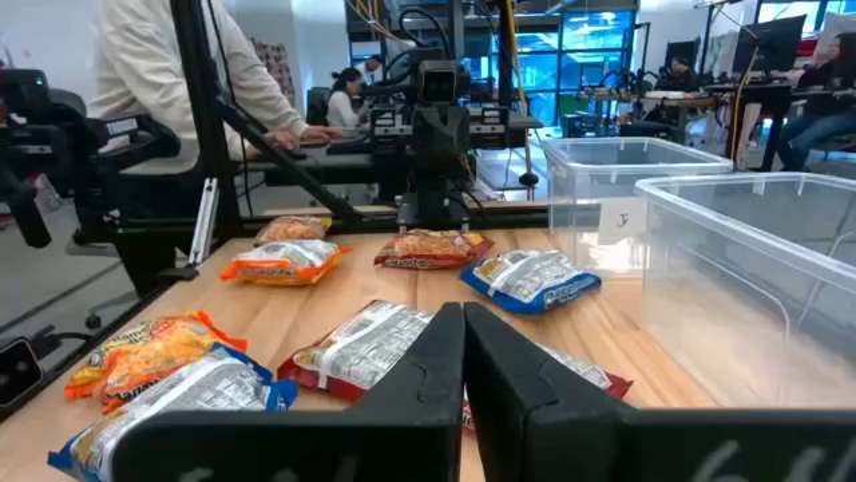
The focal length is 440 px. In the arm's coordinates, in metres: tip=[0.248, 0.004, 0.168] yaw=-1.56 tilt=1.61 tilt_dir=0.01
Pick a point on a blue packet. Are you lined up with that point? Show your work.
Blue packet: pixel (530, 280)
Where the gripper would land if lowered straight down: below the picture
Gap right in the picture ≈ 0.103 m
Gap up in the picture ≈ 0.357 m
Picture right, in the arm's axes = (cos(yaw), sin(yaw)) = (cos(-1.56), sin(-1.56)) = (0.011, -1.000)
Picture up, in the arm's axes = (-sin(yaw), cos(yaw)) = (1.000, 0.011)
Move = gap right × picture right + gap up × picture up = 0.103 × (0.011, -1.000) + 0.357 × (1.000, 0.011) = (0.358, -0.099) m
Target = tip + move = (0.248, 0.004) + (0.358, -0.099) = (0.606, -0.095) m
Length of the move = √(0.358² + (-0.099)²) = 0.371 m
Lined up (within 0.02 m)? 0.371 ≥ 0.02, so no
